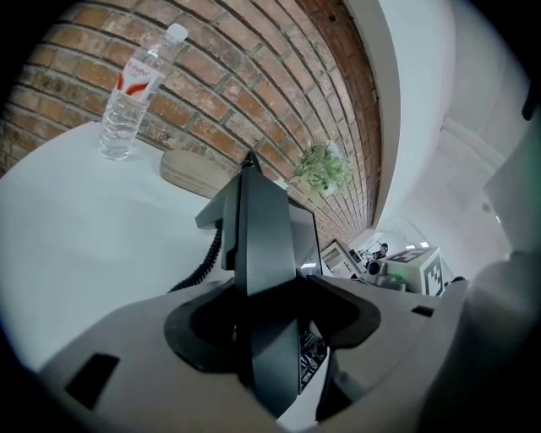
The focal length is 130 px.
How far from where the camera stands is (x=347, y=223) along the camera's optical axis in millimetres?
1351

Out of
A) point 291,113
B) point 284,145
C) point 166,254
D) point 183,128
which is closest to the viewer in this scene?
point 166,254

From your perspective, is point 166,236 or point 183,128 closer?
point 166,236

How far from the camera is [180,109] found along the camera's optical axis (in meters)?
0.206

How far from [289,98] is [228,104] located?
173mm

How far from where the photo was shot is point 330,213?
36.43 inches

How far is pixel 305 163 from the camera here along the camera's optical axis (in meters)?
0.337

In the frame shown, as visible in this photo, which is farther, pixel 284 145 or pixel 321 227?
pixel 321 227

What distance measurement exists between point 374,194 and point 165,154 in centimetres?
162.4

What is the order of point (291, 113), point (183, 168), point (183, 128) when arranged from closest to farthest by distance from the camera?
point (183, 168), point (183, 128), point (291, 113)

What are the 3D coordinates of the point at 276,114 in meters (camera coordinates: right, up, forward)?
(0.017, 0.290, 0.311)

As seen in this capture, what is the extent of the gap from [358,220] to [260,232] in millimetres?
1845

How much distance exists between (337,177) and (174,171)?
0.370m

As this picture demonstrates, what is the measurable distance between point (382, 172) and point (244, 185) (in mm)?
1145

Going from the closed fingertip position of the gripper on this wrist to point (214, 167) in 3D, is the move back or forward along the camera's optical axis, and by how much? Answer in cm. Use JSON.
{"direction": "forward", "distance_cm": 13.8}

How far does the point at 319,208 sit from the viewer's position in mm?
790

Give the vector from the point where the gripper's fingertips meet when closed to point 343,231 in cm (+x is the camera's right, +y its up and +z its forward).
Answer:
(91.7, -14.9, 138.7)

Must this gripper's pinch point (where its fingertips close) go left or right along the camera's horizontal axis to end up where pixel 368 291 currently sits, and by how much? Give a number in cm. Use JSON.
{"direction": "right", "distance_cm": 5.6}

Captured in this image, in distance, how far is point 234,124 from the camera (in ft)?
0.950

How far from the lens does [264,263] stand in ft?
0.284

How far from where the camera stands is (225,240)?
9.7 centimetres

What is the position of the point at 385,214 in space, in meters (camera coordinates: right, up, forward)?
(1.670, 0.016, 1.495)

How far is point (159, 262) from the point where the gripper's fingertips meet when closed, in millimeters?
133

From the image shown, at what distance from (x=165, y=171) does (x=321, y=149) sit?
1.118 feet

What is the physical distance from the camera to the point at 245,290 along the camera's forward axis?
7.4 cm

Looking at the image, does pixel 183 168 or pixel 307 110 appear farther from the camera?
pixel 307 110

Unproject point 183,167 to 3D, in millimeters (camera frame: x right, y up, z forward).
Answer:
(-158, 85, 195)
